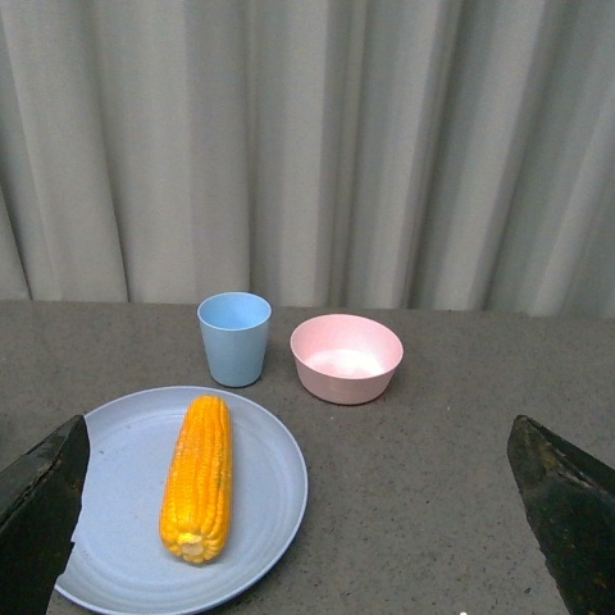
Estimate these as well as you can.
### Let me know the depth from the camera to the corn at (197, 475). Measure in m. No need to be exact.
0.39 metres

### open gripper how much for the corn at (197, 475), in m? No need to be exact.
0.05 metres

